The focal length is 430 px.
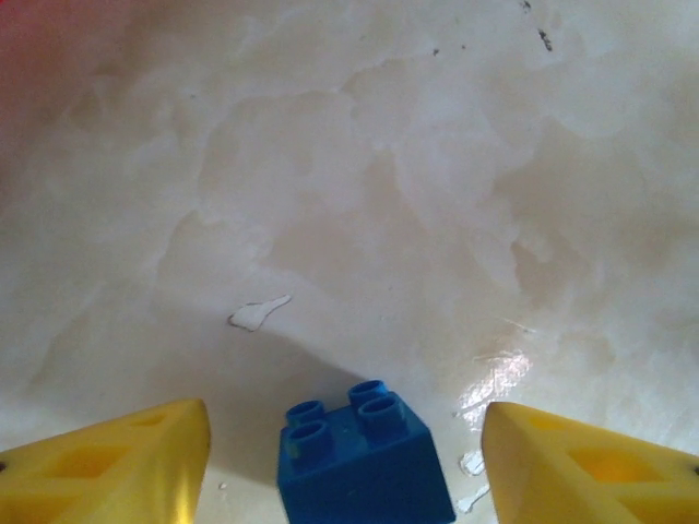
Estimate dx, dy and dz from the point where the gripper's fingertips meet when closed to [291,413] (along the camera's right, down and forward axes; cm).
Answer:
(-1.3, 0.2, 1.1)

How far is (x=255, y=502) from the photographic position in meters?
0.110

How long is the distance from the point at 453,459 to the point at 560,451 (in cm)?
5.3

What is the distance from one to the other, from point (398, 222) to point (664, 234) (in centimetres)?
8.1

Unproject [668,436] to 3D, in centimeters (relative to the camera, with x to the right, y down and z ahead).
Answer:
(9.5, 5.0, 12.4)

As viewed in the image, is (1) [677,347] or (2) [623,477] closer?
(2) [623,477]

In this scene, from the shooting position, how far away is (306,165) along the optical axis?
115 millimetres

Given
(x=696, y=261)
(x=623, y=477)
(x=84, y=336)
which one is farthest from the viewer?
(x=696, y=261)

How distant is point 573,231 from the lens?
123 millimetres

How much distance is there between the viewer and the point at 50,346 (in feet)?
0.347

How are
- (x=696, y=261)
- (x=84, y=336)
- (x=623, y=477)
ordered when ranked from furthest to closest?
(x=696, y=261), (x=84, y=336), (x=623, y=477)

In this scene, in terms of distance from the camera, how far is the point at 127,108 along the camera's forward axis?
0.110m

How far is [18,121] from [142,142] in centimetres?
3.1

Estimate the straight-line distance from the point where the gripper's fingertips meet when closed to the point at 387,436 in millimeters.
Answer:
12

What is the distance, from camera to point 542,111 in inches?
4.84

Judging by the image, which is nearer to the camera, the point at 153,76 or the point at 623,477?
the point at 623,477

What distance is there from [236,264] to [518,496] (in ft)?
0.264

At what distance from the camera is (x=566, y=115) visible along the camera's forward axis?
124mm

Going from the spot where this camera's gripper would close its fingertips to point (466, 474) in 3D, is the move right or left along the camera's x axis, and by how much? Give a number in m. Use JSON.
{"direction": "right", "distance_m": 0.033}

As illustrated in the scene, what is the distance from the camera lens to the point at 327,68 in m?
0.116

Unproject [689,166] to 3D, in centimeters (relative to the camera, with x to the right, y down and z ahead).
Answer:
(10.5, -3.0, 12.8)

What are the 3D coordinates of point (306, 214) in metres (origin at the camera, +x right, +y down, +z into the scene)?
(-0.010, -0.014, 0.114)

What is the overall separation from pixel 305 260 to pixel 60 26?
0.284 feet

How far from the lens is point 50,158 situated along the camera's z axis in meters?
0.107

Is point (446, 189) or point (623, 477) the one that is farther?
point (446, 189)

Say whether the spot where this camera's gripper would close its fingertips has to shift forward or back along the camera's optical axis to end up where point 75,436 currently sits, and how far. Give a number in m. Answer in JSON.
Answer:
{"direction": "back", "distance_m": 0.021}

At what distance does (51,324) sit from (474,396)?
111mm
